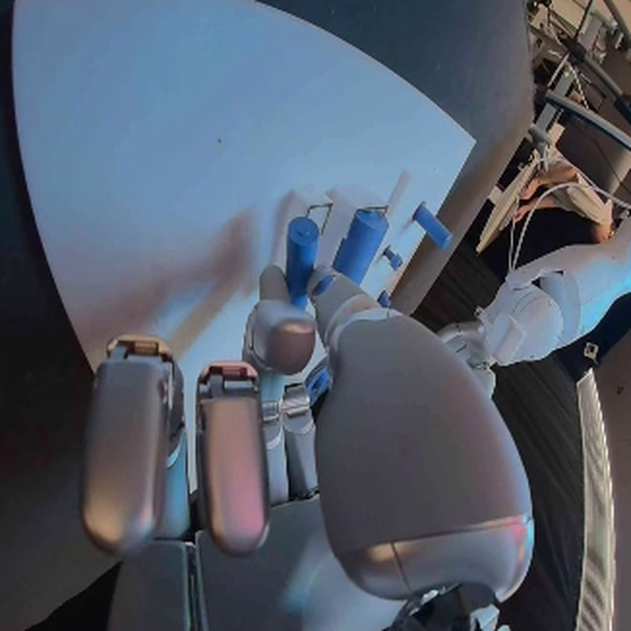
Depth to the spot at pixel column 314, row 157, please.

Roughly 126 millimetres.

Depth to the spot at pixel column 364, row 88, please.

Roughly 118 millimetres.

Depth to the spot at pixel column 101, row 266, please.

Roughly 79 millimetres.

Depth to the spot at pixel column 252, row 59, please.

Roughly 76 millimetres.

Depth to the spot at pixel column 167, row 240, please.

Roughly 96 millimetres.

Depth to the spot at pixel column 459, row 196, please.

Roughly 372 millimetres.

